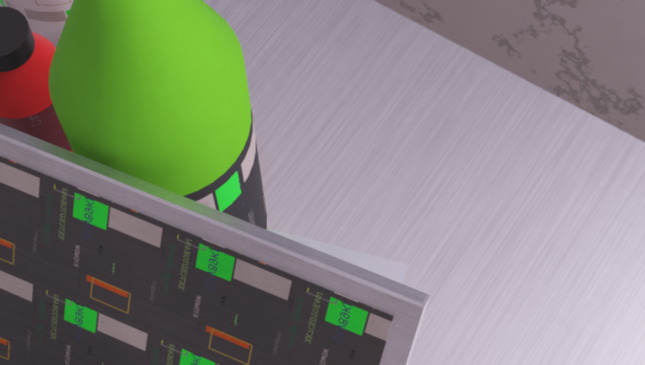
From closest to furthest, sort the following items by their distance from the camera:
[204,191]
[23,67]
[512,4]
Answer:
[204,191] → [23,67] → [512,4]

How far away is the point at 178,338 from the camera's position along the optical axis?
0.440 metres

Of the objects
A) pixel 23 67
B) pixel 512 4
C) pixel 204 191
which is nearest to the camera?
pixel 204 191

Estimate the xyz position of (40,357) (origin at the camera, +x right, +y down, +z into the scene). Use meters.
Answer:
(-0.117, 0.073, 0.475)

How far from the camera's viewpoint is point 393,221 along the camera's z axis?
0.618m

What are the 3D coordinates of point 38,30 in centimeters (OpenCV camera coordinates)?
(-16.0, -8.6, 64.5)

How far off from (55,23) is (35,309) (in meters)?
0.225

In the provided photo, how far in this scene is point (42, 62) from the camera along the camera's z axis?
1.869 feet

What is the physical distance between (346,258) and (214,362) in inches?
7.07

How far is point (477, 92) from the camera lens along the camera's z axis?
2.150 ft

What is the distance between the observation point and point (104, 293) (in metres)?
0.444

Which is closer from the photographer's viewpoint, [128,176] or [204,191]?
[128,176]

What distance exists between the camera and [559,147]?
0.637 metres

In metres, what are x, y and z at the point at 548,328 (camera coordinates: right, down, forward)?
(0.116, 0.075, 0.588)

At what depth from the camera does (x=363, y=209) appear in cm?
62.2

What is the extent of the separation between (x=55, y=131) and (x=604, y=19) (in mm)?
467

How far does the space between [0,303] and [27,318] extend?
1.3cm

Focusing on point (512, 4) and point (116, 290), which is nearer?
point (116, 290)

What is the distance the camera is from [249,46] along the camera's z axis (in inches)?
26.52

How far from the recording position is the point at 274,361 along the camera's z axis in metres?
0.428

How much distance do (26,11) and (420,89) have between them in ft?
0.738

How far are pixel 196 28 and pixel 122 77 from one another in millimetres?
32

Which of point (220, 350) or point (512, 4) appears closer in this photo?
point (220, 350)
